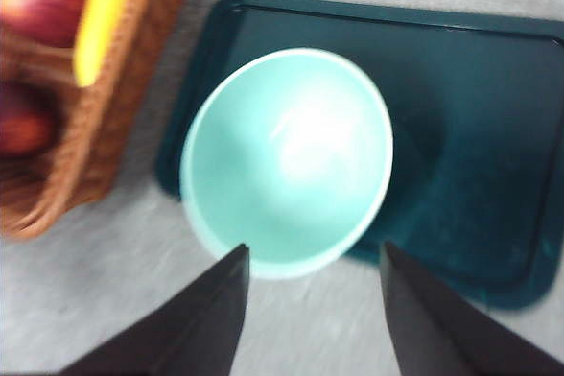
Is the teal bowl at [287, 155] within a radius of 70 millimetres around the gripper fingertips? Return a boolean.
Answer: False
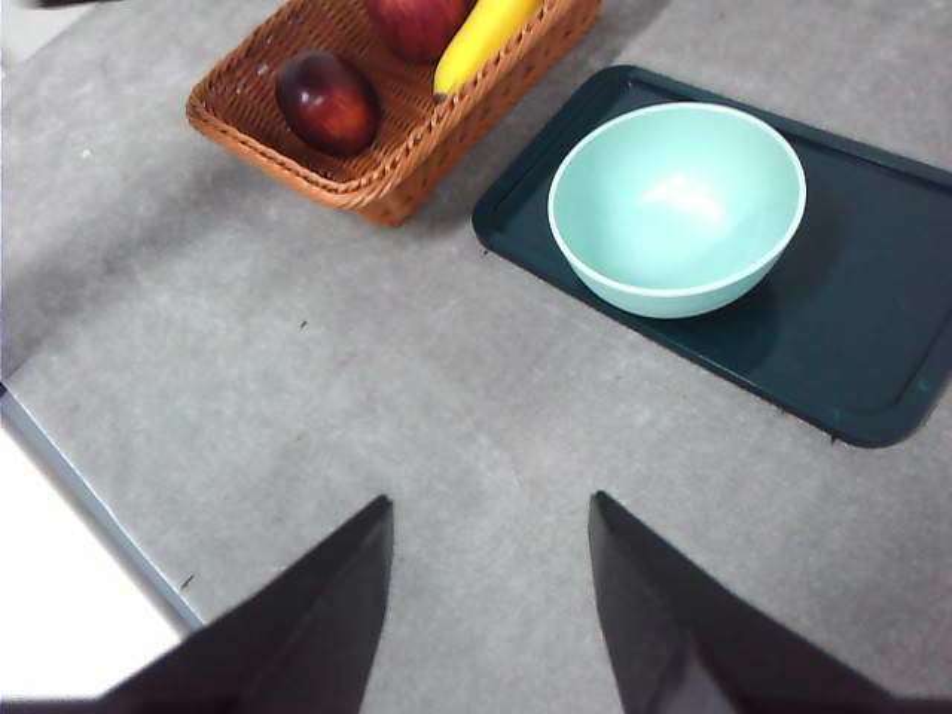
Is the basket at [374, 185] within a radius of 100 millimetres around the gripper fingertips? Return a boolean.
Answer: False
